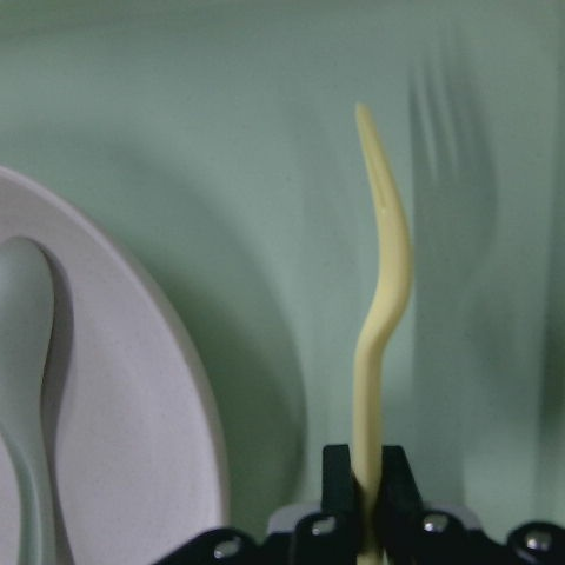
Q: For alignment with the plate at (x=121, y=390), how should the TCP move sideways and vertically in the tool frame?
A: 8.0 centimetres left, 1.9 centimetres up
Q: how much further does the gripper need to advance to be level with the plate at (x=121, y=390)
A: 2.7 centimetres
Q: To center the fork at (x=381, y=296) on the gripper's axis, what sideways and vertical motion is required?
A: 0.4 centimetres right, 5.6 centimetres up
